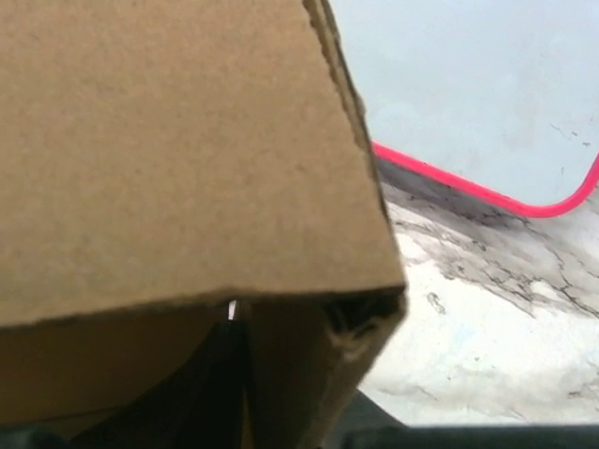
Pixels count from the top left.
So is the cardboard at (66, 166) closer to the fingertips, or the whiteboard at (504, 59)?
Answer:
That's the cardboard.
